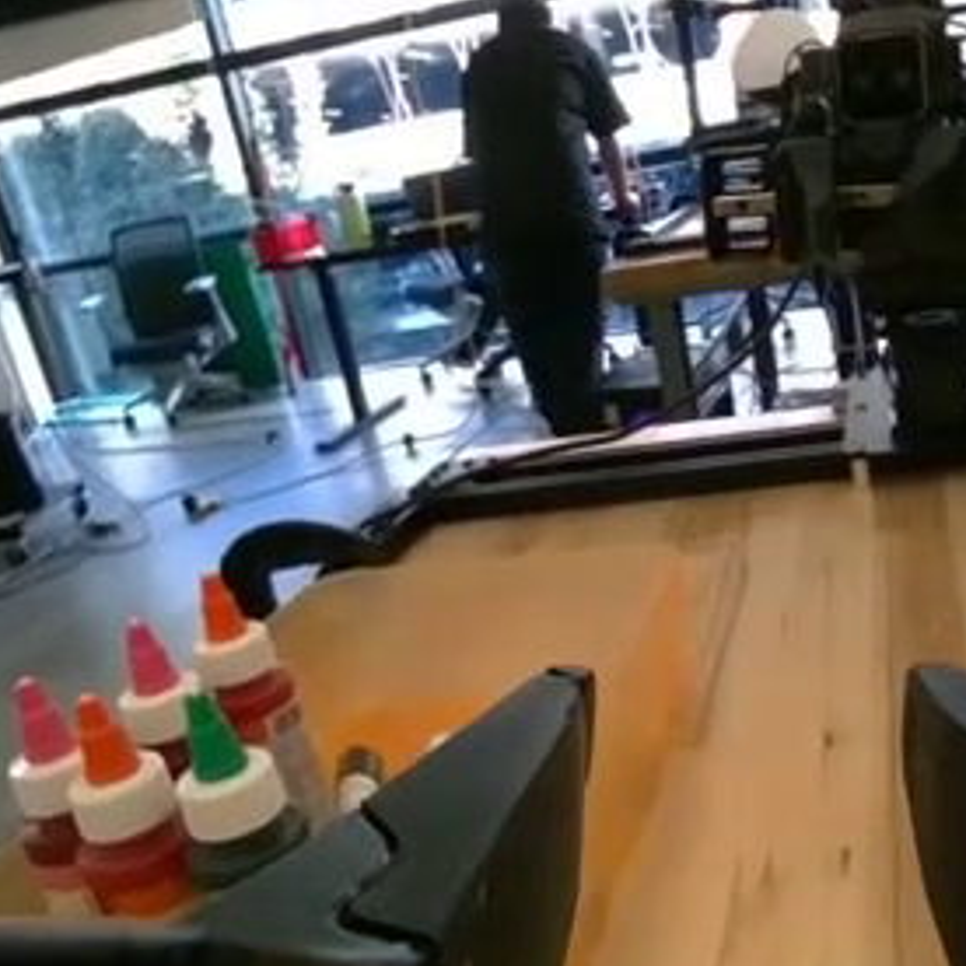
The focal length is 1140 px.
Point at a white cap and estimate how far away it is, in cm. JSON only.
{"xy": [232, 810], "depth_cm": 30.6}
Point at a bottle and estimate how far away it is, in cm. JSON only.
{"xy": [124, 789], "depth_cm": 31.2}
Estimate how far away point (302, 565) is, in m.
0.719
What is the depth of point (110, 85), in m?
4.694
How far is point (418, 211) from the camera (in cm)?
435.5
